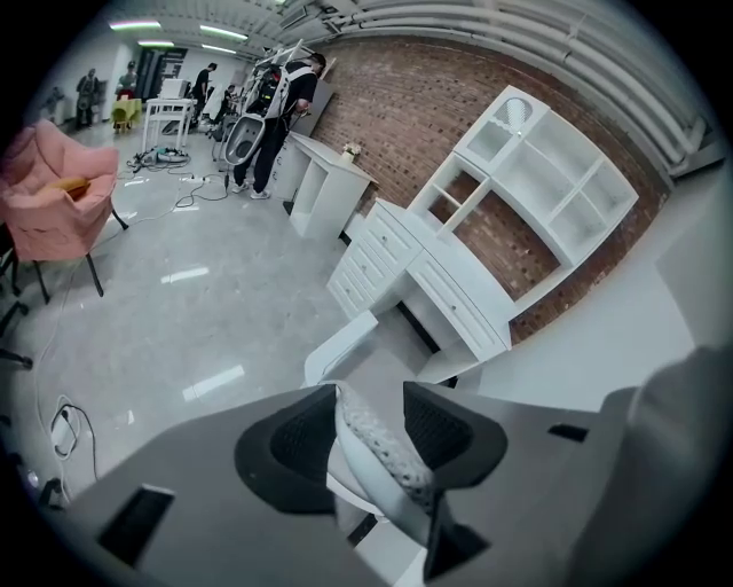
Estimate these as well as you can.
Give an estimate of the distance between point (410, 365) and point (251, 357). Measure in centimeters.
106.7 cm
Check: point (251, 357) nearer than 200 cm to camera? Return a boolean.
True
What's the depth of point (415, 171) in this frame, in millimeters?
1267 mm
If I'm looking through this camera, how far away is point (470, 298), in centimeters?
68.9 cm
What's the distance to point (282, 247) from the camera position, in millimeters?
1296 mm
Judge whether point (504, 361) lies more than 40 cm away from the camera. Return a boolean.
True
